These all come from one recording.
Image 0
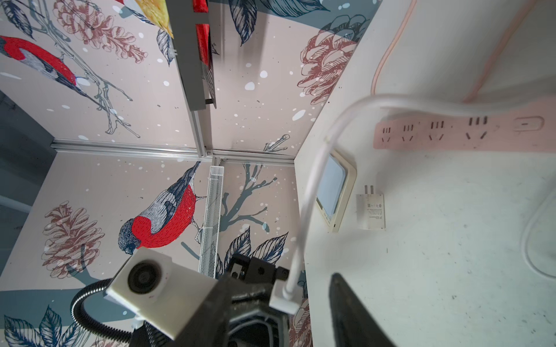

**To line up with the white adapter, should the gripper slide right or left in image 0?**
Right.

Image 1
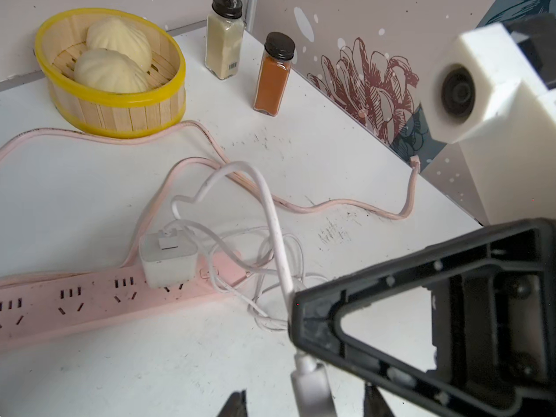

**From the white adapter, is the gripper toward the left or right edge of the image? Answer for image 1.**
Right.

